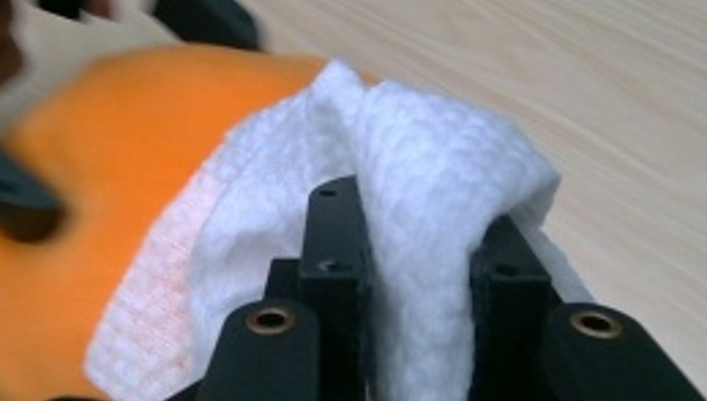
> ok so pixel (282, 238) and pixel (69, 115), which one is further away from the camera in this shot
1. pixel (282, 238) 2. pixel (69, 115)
2.
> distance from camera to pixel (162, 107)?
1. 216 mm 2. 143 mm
2.
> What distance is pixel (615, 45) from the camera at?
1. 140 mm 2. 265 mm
2.
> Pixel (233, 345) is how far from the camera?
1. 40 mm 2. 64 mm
2.
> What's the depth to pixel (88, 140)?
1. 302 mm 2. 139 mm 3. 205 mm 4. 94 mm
2.
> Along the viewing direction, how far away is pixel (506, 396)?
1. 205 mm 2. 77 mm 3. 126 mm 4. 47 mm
2.
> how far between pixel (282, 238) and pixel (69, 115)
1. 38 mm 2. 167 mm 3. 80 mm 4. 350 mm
3.
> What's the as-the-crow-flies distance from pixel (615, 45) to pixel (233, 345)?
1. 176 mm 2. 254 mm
2.
